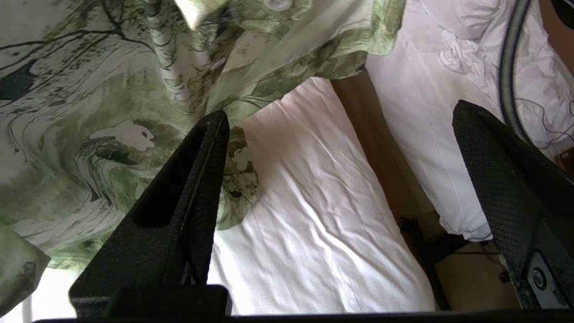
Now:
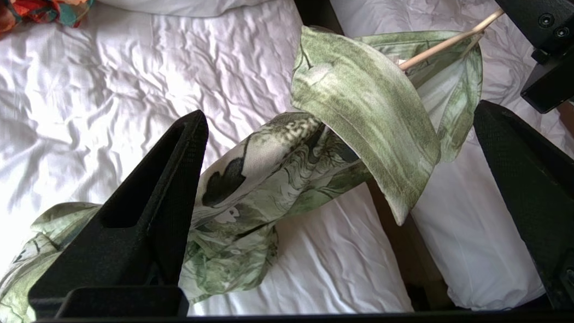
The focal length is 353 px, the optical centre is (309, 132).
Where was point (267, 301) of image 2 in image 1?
[251, 239]
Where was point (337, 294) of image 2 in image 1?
[323, 227]
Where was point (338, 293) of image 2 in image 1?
[324, 226]
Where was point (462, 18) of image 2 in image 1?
out of view
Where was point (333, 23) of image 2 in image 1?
out of view
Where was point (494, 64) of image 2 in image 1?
out of view
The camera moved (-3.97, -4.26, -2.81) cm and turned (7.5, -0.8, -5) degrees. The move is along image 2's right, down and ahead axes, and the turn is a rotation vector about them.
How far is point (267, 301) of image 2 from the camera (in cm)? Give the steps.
Same point in image 1: (251, 239)
Lens distortion: small
Without the rotation = (251, 239) rotated by (-7.5, 0.8, 5) degrees = (242, 286)
Parallax in x = 242 - 267 = -25 px
Pixels from centre = 242 - 309 = -67 px
Depth = (focal length * move right - pixels from centre * move ahead) / parallax = (353 * (-3.97) - (-67) * (-2.81)) / (-25) = (-1401.41 - 188.27) / (-25) = -1589.68 / (-25) = 63.6 cm
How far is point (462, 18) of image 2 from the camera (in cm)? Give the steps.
Same point in image 1: out of view, so can't triangulate
Depth ≈ 149.7 cm
